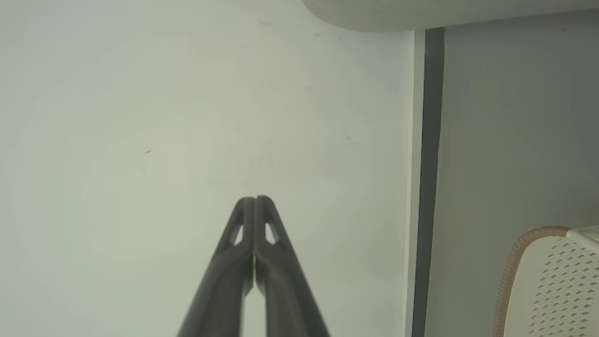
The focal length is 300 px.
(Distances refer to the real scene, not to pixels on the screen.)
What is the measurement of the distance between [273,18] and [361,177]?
34.4 cm

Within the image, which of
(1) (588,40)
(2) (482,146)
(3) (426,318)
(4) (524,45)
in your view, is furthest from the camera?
(3) (426,318)

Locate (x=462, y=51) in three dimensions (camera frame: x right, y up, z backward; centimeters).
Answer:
(28.0, 20.1, -56.6)

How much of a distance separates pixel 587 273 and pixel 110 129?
0.716m

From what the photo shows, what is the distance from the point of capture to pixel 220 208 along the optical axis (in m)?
0.577

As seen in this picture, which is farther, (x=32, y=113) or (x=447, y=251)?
(x=447, y=251)

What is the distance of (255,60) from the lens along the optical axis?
53.2 cm

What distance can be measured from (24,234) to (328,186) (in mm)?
590

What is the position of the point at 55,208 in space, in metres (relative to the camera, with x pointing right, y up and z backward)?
(-0.440, -0.070, -0.490)

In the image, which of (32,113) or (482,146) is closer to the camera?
(32,113)

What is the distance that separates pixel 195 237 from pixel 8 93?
39.0 cm

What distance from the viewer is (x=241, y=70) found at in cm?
53.0

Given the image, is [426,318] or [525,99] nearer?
[525,99]

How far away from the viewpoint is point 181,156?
1.749 ft

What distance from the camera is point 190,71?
1.662 ft

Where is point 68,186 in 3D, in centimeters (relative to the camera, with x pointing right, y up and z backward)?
(-41.1, -3.1, -48.9)

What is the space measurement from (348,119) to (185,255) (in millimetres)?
425

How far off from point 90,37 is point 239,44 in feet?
0.766

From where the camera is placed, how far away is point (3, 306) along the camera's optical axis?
1.631 ft

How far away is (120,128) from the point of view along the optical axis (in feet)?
1.619

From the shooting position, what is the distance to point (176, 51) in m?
0.493

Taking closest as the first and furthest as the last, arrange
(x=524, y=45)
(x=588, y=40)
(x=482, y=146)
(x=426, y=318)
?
(x=588, y=40) < (x=524, y=45) < (x=482, y=146) < (x=426, y=318)

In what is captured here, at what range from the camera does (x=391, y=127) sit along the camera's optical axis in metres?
0.638
